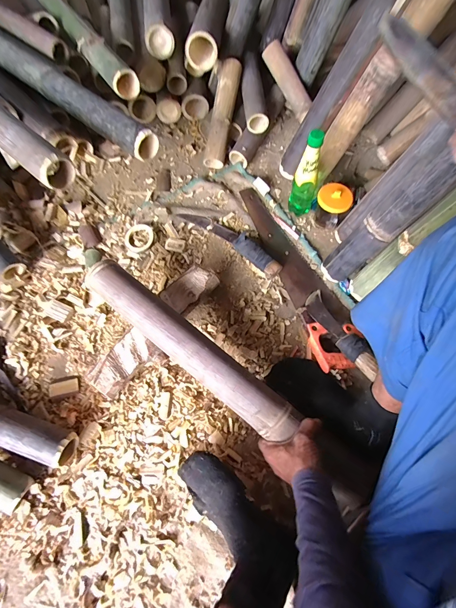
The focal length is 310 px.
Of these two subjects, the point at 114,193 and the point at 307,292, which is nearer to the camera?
the point at 307,292

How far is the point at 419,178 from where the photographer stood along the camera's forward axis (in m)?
0.504

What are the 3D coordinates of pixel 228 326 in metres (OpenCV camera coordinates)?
(0.001, 0.050, 0.679)

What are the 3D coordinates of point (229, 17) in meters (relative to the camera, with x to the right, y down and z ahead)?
(0.004, -0.703, 0.764)

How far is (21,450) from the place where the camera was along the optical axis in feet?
1.772

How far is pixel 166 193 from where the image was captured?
81.6 cm

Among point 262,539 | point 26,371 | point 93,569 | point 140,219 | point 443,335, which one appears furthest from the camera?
point 140,219

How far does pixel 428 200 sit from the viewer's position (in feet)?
1.691

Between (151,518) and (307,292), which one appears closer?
(151,518)

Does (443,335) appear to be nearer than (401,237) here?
Yes

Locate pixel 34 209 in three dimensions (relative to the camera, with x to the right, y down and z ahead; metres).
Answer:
(-0.486, -0.236, 0.781)

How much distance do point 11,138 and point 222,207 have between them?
447mm

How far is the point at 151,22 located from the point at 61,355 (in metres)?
0.817

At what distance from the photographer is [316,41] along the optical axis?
775 mm

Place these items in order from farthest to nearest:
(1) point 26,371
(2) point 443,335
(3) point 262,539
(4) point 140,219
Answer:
(4) point 140,219, (1) point 26,371, (3) point 262,539, (2) point 443,335

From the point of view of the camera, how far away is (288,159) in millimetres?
782

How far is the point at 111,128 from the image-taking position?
24.88 inches

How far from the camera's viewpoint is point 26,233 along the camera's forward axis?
29.34 inches

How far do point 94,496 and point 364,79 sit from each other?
924 millimetres

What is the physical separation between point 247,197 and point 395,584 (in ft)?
2.461

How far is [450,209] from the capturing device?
0.498 metres

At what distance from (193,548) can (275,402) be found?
286mm

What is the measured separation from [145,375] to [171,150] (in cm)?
62.3
